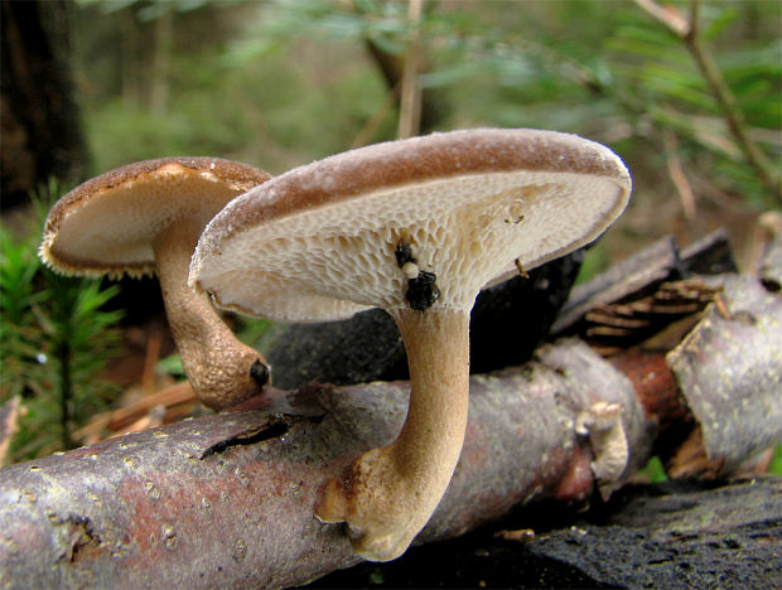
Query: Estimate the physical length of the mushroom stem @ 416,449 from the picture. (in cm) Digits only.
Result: 2.1
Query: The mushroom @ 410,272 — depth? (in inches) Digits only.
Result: 2.3
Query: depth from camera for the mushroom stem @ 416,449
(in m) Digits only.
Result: 0.060
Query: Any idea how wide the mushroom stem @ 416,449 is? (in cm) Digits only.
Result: 0.7
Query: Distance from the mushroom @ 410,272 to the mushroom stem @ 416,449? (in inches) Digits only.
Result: 0.6
